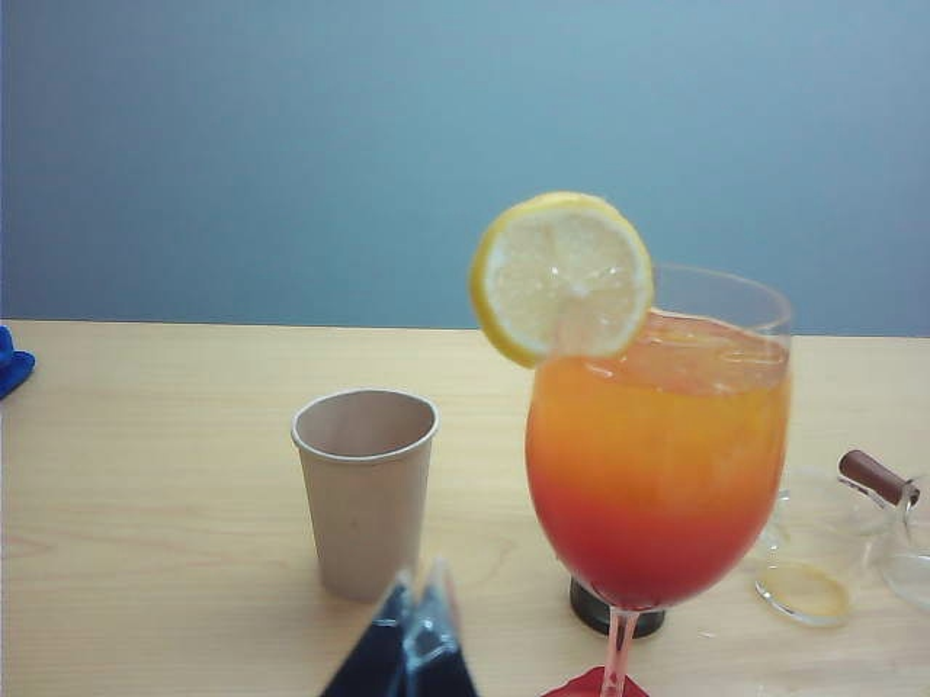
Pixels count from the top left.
Q1. To slide the goblet away from the paper cup, which way should I push it, left or right, from the camera's view?
1: right 2: left
A1. 1

Q2. Scanning the image from right to left, is the paper cup passed before the goblet?
1: yes 2: no
A2. 2

Q3. With two side-by-side cameras at this spot, which would have the smaller pixel offset between views: the paper cup or the goblet?
1: the paper cup 2: the goblet
A3. 1

